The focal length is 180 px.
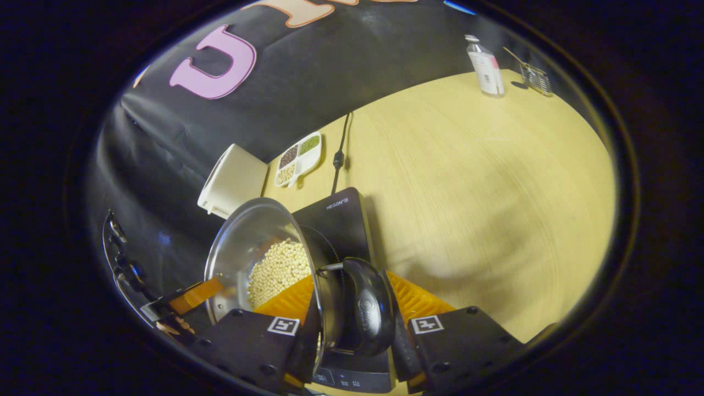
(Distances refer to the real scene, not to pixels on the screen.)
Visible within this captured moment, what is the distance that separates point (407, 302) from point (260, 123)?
569 mm

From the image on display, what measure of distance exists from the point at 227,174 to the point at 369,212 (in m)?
0.405

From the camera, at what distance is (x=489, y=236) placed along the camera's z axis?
0.160m

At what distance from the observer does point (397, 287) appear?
11.0 centimetres

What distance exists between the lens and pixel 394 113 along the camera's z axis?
363mm

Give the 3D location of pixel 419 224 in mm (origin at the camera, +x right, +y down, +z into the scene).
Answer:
(89, 33, 220)

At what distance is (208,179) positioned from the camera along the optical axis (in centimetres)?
41.5

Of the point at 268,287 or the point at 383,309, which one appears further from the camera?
the point at 268,287

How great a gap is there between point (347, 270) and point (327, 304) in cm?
3.3

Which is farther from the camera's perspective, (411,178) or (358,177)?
(358,177)

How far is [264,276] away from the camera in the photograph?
225 millimetres

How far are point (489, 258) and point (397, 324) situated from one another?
0.156 metres

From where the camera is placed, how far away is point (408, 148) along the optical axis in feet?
0.954

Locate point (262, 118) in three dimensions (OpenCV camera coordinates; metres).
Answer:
(-0.264, -0.280, 0.410)

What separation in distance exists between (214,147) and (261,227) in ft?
1.558

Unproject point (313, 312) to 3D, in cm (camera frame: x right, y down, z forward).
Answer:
(-2.3, 7.5, 8.5)

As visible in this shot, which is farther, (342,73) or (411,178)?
(342,73)

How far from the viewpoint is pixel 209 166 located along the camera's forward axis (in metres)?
0.492

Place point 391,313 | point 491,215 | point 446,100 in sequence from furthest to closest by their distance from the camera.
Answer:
point 446,100 → point 491,215 → point 391,313

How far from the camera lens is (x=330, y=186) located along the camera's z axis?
346 mm

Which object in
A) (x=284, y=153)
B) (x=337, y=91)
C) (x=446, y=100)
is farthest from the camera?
(x=284, y=153)

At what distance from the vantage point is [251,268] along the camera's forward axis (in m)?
0.250

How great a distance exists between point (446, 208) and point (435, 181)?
0.051 m
